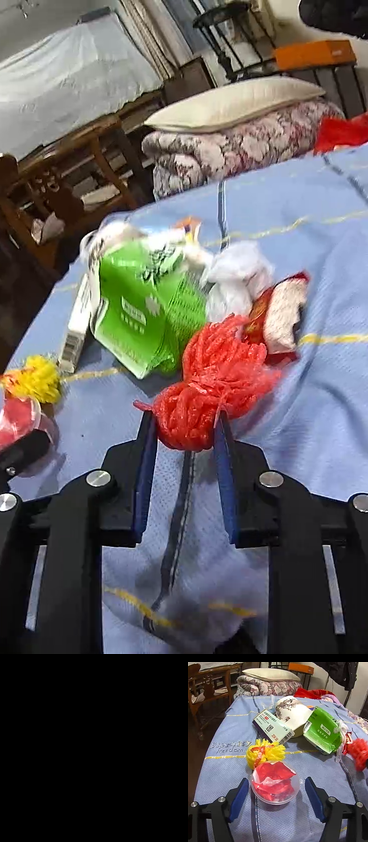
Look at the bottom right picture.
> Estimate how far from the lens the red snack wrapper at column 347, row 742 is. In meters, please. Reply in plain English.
The estimated depth of the red snack wrapper at column 347, row 742 from the camera is 0.190 m.
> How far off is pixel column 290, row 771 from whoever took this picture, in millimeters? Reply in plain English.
Pixel column 290, row 771 lies at roughly 118 mm from the camera.
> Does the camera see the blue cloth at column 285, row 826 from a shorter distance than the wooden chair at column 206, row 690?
Yes.
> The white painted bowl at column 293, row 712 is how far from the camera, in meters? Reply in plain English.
The range from the camera to the white painted bowl at column 293, row 712 is 0.187 m.
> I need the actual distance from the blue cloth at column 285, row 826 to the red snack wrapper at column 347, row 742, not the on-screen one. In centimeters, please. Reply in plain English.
The estimated distance from the red snack wrapper at column 347, row 742 to the blue cloth at column 285, row 826 is 20.5 cm.
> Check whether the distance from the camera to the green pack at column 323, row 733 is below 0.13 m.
No.
